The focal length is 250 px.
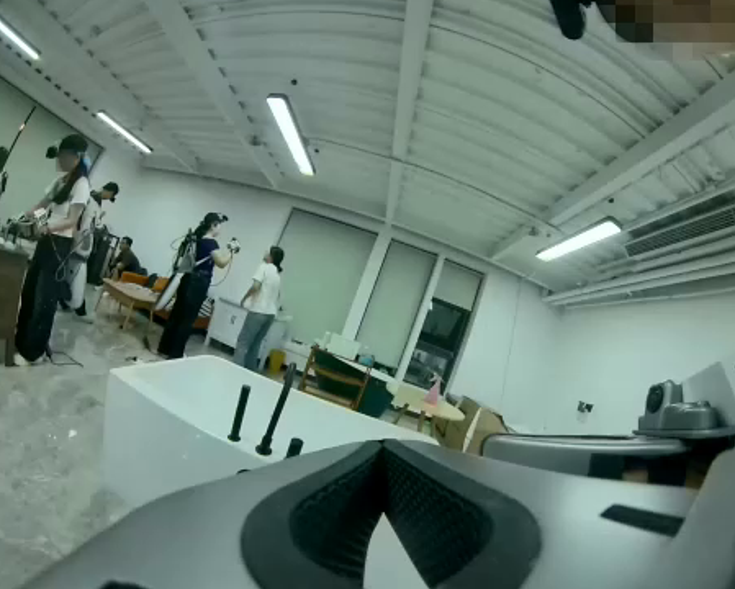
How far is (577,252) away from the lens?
8.348 ft

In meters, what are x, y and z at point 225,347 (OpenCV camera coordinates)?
(-2.093, 0.739, 3.286)

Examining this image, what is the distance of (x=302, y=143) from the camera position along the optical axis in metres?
2.22

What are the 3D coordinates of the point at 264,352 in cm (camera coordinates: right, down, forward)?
(-140.6, 76.7, 315.2)

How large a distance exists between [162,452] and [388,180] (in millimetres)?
3211

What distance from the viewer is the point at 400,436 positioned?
3.967 ft

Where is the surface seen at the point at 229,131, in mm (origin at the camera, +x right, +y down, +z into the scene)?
(-1785, -2175, 2770)

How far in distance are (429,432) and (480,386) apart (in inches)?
43.26

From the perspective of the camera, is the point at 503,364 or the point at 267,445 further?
the point at 503,364

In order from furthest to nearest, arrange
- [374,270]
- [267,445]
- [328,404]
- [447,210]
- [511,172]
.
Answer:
1. [374,270]
2. [447,210]
3. [511,172]
4. [328,404]
5. [267,445]

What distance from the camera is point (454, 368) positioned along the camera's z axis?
351.8cm

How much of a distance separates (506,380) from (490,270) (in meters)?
1.76

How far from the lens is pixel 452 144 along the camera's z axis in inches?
80.25

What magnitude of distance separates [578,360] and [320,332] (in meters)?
3.85

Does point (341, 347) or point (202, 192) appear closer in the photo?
point (341, 347)

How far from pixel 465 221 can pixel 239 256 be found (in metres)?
3.45

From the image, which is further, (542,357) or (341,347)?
(542,357)

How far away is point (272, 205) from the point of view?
3937 mm

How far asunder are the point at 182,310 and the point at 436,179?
9.816 feet

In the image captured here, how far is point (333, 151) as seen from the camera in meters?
2.74

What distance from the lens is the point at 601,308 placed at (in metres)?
2.68

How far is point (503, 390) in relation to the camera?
3353 mm

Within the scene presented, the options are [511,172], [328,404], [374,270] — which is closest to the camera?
[328,404]
